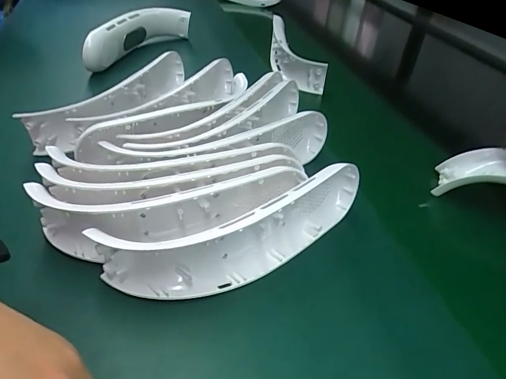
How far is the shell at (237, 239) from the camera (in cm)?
25.8
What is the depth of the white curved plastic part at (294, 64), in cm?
54.7
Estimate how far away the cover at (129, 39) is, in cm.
56.0
